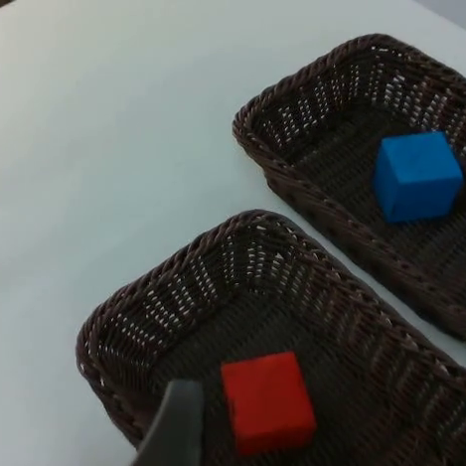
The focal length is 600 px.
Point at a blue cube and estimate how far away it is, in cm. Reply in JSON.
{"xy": [417, 176], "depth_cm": 46.8}
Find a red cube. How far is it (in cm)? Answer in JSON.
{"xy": [266, 402], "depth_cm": 38.5}
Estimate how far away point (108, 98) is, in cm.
65.5
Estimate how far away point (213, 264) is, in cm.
47.0
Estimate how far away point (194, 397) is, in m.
0.103
